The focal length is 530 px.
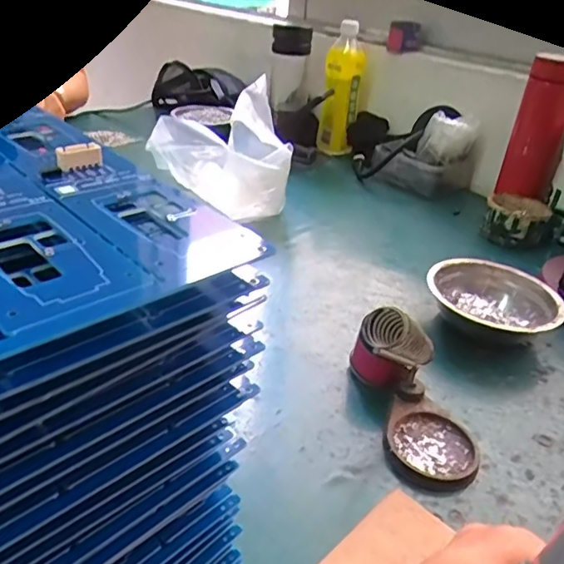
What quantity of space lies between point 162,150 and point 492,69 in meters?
0.468

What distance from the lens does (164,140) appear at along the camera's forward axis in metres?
0.720

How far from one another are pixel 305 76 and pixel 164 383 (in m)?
0.869

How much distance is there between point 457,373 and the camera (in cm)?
47.6

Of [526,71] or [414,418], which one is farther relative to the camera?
[526,71]

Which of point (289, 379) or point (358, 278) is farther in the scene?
point (358, 278)

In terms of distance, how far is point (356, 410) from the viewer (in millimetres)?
429

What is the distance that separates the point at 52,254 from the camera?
6.00 inches

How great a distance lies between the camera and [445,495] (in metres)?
0.362

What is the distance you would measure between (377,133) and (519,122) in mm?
238

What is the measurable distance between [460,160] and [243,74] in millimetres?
471

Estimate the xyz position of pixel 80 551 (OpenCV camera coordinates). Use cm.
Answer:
(-7.5, 10.0, 19.9)

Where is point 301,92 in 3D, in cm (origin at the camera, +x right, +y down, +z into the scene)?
(3.5, -34.3, 97.0)

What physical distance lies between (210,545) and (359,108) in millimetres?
797

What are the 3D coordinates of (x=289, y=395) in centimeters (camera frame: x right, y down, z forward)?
(0.6, 9.3, 43.6)

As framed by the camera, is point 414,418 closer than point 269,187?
Yes

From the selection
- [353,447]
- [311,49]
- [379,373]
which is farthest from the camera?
[311,49]

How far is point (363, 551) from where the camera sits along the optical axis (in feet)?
1.059

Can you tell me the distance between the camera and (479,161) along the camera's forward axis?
80.3 centimetres

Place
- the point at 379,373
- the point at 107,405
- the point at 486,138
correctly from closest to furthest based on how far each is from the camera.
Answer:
the point at 107,405
the point at 379,373
the point at 486,138

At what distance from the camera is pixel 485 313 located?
0.524 metres

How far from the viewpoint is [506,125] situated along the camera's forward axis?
2.495 feet

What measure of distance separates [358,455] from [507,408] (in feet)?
0.475
